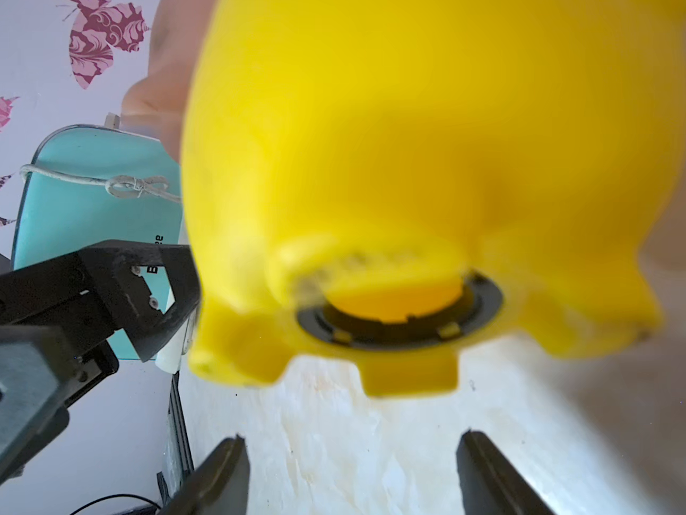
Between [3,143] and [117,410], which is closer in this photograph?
[3,143]

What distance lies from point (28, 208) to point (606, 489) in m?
0.506

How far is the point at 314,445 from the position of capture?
227 millimetres

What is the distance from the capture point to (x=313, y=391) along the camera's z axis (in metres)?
0.231

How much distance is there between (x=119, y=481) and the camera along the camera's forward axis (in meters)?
0.706

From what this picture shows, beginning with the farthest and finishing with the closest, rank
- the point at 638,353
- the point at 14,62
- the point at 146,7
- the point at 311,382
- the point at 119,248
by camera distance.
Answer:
the point at 146,7 → the point at 14,62 → the point at 311,382 → the point at 119,248 → the point at 638,353

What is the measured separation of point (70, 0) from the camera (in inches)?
19.13

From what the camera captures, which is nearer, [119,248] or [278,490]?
[119,248]

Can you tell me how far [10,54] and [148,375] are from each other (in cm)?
50.3

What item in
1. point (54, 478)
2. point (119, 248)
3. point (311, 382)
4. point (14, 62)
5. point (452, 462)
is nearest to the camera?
point (452, 462)

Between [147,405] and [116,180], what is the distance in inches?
19.24

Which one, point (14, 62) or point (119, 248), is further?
point (14, 62)

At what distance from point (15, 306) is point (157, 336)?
61mm

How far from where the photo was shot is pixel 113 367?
207mm

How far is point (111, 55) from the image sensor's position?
0.522 metres

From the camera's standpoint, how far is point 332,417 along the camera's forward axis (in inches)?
8.30

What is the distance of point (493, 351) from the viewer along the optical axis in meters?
0.125

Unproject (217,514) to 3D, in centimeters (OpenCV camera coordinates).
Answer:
(-2.7, 5.1, 7.8)

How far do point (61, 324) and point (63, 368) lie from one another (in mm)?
100

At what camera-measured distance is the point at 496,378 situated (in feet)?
0.405

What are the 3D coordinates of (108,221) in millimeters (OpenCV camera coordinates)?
(-261, -37, 406)

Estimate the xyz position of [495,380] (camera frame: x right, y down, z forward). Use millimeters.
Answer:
(53, 40, 124)

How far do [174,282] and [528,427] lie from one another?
0.172 m
